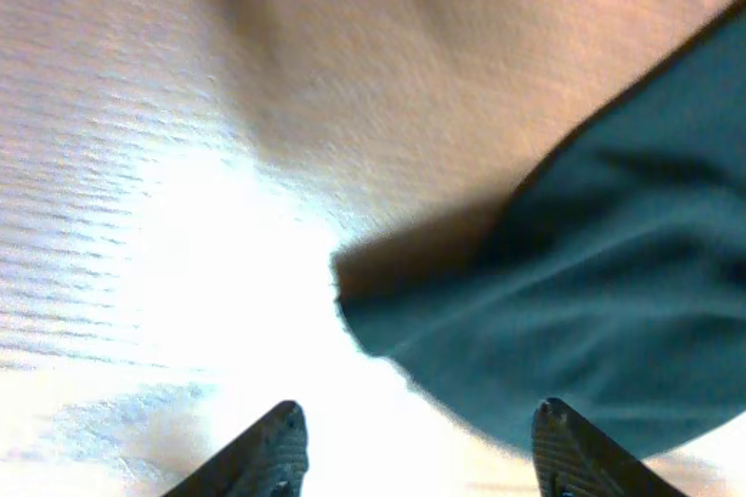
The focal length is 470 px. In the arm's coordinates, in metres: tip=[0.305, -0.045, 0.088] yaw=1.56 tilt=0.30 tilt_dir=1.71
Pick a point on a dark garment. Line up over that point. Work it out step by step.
Dark garment: at (662, 301)
Going straight down, the gripper lands at: (343, 245)
Gap right in the image ≈ 0.153 m
Gap up in the image ≈ -0.041 m
Image right, in the arm's axes = (cos(yaw), sin(yaw)) = (cos(1.56), sin(1.56)) = (0.011, 1.000)
Image up, in the arm's axes = (-sin(yaw), cos(yaw)) = (-1.000, 0.011)
Move = gap right × image right + gap up × image up = 0.153 × (0.011, 1.000) + (-0.041) × (-1.000, 0.011) = (0.043, 0.153) m
Goal = tip + move = (0.305, -0.045) + (0.043, 0.153) = (0.348, 0.108) m
Length of the move = √(0.043² + 0.153²) = 0.159 m
Lined up before the move (within 0.02 m)? 0.159 ≥ 0.02, so no
